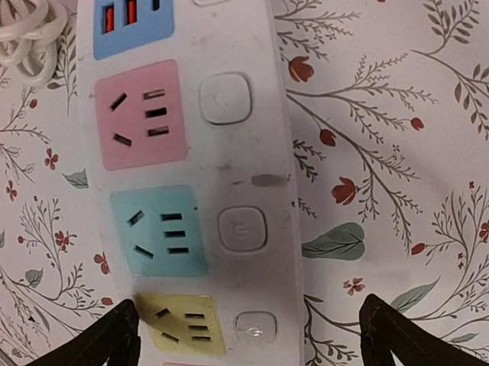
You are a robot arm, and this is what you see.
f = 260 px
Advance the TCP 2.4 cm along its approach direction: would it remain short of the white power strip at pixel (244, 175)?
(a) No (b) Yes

a

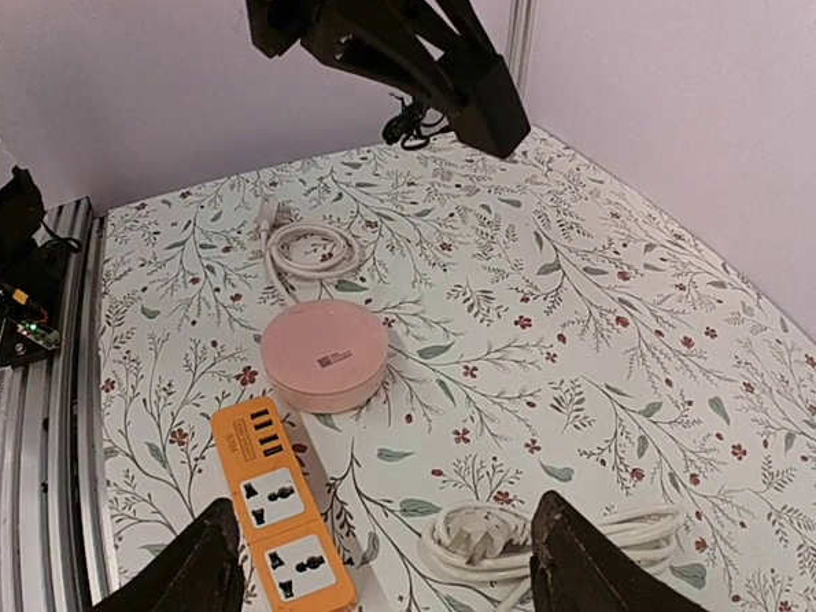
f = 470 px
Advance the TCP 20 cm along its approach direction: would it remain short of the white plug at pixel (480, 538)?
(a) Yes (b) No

b

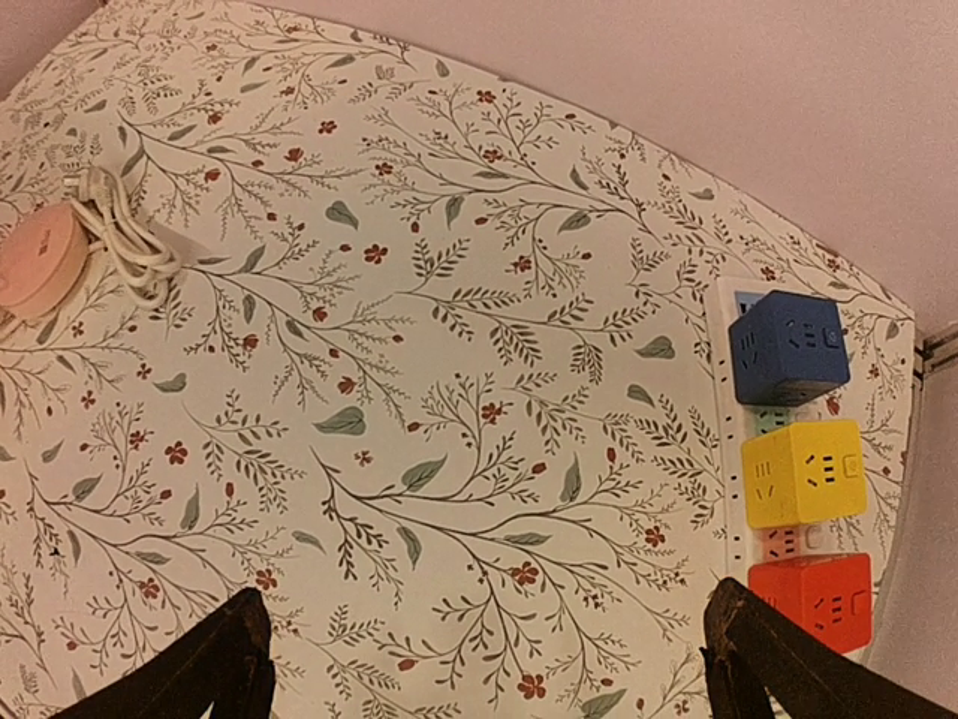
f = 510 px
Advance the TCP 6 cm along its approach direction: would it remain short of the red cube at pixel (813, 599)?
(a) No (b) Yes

b

